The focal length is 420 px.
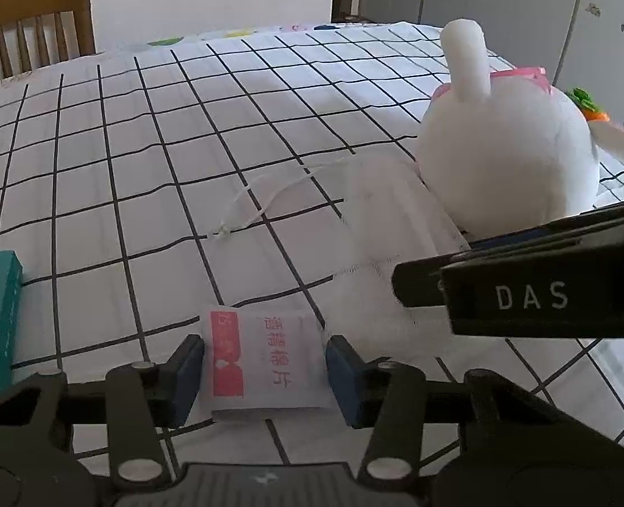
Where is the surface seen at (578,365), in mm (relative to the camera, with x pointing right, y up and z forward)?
(130, -54, 171)

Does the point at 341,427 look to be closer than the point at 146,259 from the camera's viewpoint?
Yes

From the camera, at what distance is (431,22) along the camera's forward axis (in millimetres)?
2192

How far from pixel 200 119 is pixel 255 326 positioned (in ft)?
0.631

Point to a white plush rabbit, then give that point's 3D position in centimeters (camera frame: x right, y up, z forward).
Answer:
[505, 156], at (9.0, 4.4, 17.8)

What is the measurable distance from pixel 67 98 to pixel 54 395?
0.318m

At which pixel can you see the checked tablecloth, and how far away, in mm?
(134, 161), 247 mm

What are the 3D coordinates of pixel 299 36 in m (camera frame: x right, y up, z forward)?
(-0.009, 0.237, 0.422)

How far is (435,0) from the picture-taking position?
207.4 centimetres

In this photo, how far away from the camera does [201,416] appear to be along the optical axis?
14.1 centimetres

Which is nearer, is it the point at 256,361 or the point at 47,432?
the point at 47,432

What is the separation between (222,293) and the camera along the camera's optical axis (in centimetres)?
18.3

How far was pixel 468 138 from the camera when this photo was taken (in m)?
0.188

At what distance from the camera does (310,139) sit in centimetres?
27.8

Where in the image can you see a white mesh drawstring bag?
(389, 229)

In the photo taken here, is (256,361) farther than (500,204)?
No

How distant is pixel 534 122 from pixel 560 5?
195.0cm

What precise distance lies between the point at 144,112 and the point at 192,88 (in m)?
0.051

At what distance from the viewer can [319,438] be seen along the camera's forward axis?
0.143 metres

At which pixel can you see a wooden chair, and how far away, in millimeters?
(10,13), 632 millimeters

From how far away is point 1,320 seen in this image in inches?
5.58
